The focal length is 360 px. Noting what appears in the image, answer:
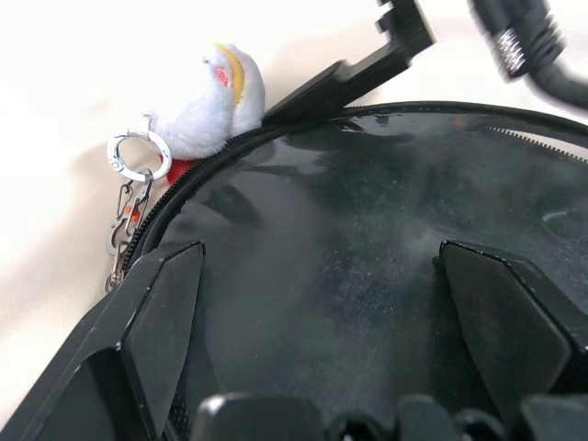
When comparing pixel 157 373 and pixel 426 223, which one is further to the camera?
pixel 426 223

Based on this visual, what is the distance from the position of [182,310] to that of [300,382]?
32 millimetres

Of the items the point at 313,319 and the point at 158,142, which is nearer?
the point at 313,319

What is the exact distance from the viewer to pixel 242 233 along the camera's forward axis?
0.114 metres

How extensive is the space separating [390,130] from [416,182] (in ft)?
0.091

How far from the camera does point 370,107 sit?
147 millimetres

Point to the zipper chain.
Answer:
(124,207)

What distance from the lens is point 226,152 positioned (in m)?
0.136

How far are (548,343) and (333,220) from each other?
0.215 ft

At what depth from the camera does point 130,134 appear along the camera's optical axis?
13.0 centimetres

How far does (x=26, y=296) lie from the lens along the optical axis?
118 millimetres

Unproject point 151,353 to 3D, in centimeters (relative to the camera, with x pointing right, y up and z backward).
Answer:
(-2.6, -2.4, -6.4)

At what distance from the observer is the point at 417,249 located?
10.6cm

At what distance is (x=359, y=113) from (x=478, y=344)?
9.9 centimetres

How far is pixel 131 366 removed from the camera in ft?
0.193

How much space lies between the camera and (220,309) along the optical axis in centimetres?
9.8

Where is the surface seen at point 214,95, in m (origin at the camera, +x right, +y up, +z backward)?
(-0.030, 0.048, -0.135)

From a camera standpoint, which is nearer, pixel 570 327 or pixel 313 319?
pixel 570 327
